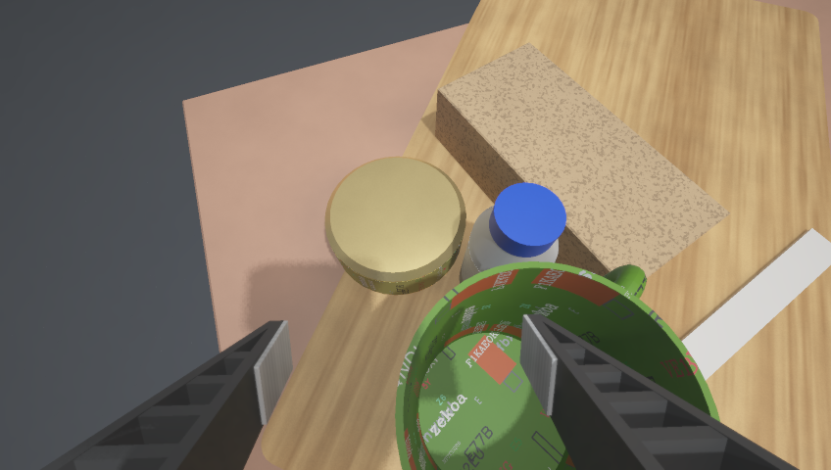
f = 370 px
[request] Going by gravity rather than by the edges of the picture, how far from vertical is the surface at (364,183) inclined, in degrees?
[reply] about 90°
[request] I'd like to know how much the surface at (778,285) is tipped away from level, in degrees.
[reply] about 0°
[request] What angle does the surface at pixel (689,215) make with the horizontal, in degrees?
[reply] about 0°
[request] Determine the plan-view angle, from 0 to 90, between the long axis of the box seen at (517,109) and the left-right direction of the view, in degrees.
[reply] about 56°
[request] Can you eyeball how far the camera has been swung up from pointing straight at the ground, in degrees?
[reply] about 25°
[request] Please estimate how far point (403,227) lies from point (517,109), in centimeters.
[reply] about 10.6 centimetres
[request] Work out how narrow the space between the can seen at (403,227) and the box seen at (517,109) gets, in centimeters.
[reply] about 2.6 centimetres
